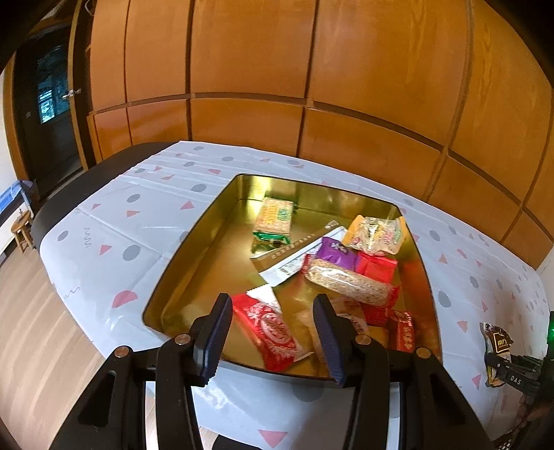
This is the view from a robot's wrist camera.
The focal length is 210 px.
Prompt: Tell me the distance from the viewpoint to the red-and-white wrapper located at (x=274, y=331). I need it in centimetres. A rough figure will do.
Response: Looks like 18 cm.

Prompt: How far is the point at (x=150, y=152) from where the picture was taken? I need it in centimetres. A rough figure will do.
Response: About 55 cm from the camera.

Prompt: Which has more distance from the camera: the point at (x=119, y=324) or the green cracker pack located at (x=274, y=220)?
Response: The more distant is the green cracker pack located at (x=274, y=220).

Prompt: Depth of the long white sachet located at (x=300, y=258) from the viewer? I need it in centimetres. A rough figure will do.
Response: That's 25 cm.

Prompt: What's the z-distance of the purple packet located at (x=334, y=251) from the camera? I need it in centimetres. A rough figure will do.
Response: Roughly 25 cm.

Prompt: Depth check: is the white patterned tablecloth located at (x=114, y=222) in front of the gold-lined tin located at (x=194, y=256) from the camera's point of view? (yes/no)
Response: No.

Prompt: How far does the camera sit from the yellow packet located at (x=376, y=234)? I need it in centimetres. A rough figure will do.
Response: The camera is 28 cm from the yellow packet located at (x=376, y=234).

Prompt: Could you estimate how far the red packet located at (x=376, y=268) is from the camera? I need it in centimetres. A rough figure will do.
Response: Maybe 25 cm.

